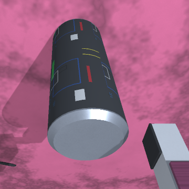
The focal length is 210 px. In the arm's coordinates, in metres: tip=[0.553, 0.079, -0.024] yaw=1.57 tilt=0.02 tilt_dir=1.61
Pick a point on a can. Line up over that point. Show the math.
Can: at (83, 95)
Spot straight below the gripper: (69, 131)
Error right in the picture: about 0.009 m
Error up in the picture: about 0.016 m
Picture right, in the arm's axes = (cos(yaw), sin(yaw)) = (cos(1.57), sin(1.57)) = (0.001, 1.000)
Picture up, in the arm's axes = (-sin(yaw), cos(yaw)) = (-1.000, 0.001)
Move = error right * picture right + error up * picture up = 0.009 * (0.001, 1.000) + 0.016 * (-1.000, 0.001) = (-0.016, 0.009) m
Goal = tip + move = (0.553, 0.079) + (-0.016, 0.009) = (0.537, 0.088) m
Distance to move = sqrt((-0.016)^2 + 0.009^2) = 0.018 m
Already lined up (within 0.02 m)? 0.018 < 0.02, so yes
